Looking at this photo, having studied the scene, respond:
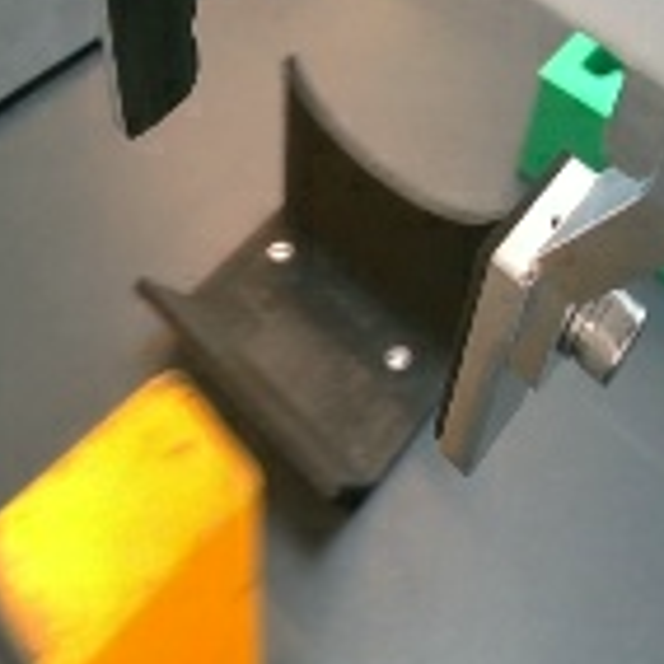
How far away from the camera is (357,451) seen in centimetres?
32.5

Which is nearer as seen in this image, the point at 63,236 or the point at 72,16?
the point at 63,236

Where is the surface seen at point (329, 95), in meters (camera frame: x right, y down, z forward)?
(-0.002, -0.109, 0.458)

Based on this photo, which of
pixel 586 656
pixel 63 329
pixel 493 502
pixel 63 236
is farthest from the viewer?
pixel 63 236

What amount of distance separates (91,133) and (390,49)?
0.641 feet

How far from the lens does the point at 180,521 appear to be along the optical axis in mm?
145

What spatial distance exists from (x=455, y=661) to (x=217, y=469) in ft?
0.567

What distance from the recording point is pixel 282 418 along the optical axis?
0.995ft

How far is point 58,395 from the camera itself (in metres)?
0.336

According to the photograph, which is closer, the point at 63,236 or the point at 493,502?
the point at 493,502

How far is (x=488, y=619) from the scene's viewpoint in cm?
29.8

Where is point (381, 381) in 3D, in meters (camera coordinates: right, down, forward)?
(0.022, 0.018, 0.345)

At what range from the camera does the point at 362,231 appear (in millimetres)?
362

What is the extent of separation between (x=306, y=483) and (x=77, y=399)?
113 mm

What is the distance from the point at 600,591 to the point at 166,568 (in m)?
0.224

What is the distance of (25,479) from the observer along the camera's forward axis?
1.027 ft

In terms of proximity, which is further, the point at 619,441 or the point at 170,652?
the point at 619,441

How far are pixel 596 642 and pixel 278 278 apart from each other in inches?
7.50

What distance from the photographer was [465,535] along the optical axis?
31.6 centimetres

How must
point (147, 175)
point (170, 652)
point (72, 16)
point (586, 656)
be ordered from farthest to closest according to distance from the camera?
point (72, 16) > point (147, 175) > point (586, 656) > point (170, 652)

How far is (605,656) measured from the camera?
11.57 inches

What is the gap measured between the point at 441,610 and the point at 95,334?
7.55 inches

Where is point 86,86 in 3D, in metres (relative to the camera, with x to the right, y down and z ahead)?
(-0.155, -0.116, 0.451)
